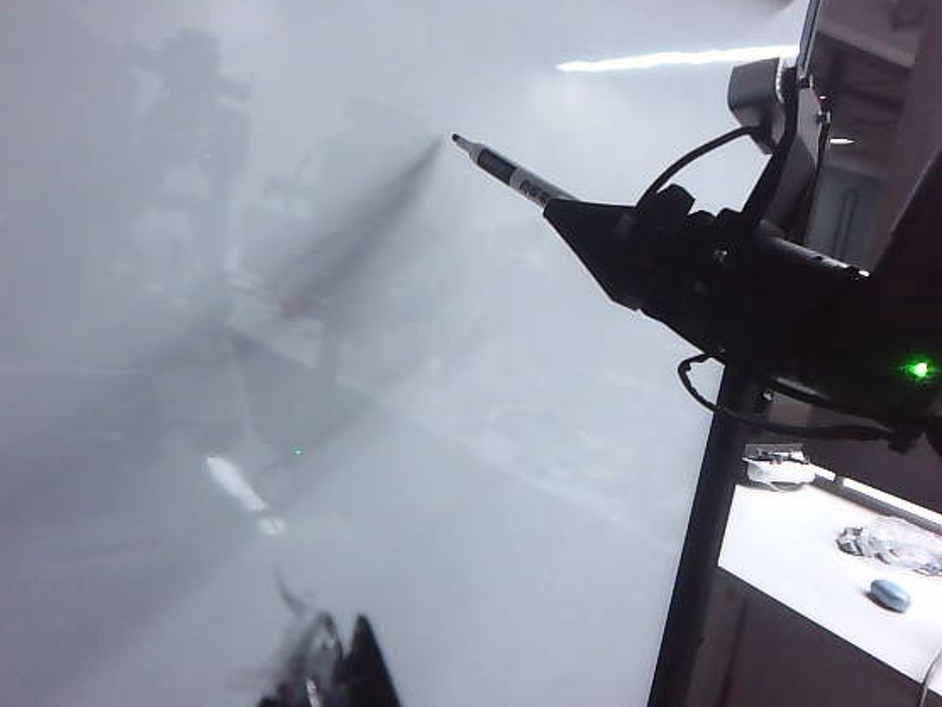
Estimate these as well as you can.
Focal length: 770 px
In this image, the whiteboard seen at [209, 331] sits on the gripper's left.
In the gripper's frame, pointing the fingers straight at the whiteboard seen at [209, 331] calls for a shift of 10 centimetres to the left and 11 centimetres down.
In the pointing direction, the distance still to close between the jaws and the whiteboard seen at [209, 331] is 28 centimetres.
